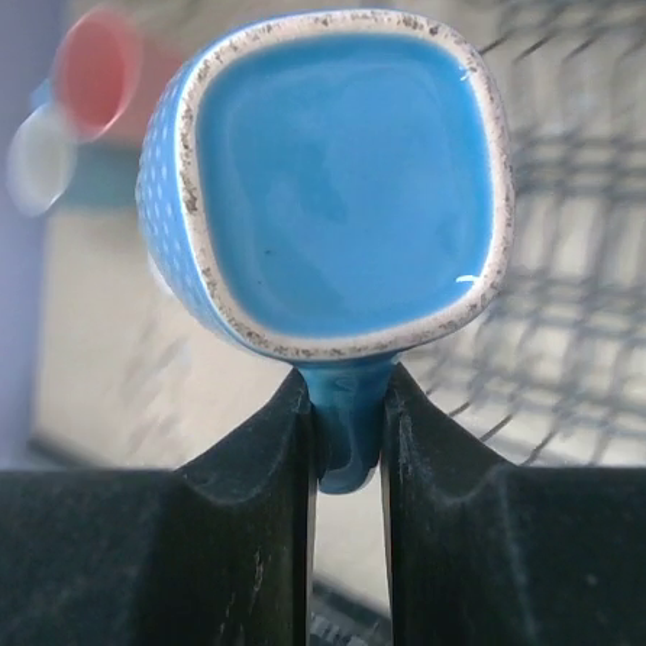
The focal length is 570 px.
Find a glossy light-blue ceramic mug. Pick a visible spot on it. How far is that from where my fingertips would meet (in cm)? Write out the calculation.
Where the fingertips would meet: pixel (349, 366), depth: about 15.0 cm
Glossy light-blue ceramic mug: pixel (323, 193), depth: about 8.2 cm
Ahead = object depth - fingertip depth = 8.2 - 15.0 = -6.8 cm
Right of the fingertips: about -0.3 cm
Down from the fingertips: about -3.2 cm
Straight-line distance = sqrt(ahead^2 + right^2 + down^2) = sqrt((-6.8)^2 + (-0.3)^2 + (-3.2)^2) = 7.5 cm
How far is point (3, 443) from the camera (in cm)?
68.3
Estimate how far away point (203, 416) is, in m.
0.533
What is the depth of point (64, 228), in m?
0.627
